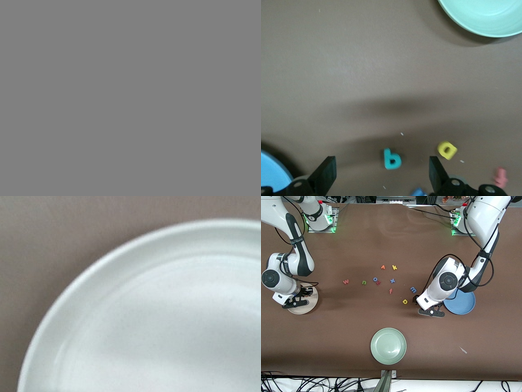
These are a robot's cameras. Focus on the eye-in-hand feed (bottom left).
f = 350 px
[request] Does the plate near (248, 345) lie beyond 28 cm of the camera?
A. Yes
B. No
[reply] B
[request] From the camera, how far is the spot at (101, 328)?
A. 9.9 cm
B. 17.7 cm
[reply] B
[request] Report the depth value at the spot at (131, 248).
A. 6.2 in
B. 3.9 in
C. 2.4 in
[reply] A
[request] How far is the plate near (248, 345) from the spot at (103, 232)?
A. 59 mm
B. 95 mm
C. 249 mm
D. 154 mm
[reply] B
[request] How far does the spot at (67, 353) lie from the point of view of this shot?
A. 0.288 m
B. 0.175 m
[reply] B
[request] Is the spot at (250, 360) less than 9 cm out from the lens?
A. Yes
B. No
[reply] B
